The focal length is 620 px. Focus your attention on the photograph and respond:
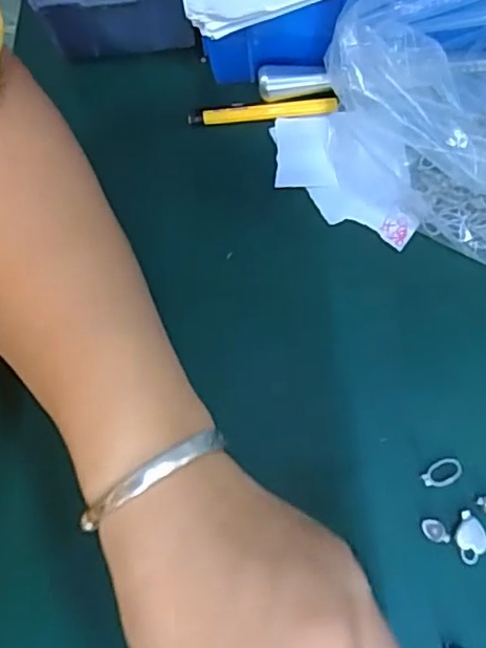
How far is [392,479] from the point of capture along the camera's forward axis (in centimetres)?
28.8

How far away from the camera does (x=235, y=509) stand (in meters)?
0.217

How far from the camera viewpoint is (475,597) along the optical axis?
0.269 meters

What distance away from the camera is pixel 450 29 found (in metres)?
0.304

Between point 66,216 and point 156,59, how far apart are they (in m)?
0.198

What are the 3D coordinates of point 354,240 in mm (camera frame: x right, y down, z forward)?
(61, -48, 331)

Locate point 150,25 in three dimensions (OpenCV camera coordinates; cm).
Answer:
(-5.8, -19.0, 36.5)

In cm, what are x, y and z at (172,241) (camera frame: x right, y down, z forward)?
(-3.7, -4.8, 33.4)

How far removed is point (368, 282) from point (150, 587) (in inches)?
7.04

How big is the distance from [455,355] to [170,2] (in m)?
0.259

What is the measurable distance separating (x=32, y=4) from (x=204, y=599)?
0.326m

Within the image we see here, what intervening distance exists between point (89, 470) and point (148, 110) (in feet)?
0.748

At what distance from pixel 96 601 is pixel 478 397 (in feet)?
0.613

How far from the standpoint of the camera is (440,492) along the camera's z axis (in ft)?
0.927

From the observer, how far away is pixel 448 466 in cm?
28.6

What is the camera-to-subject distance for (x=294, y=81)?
0.351 m

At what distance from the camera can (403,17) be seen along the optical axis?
0.299 meters

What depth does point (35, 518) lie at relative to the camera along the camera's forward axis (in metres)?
0.295
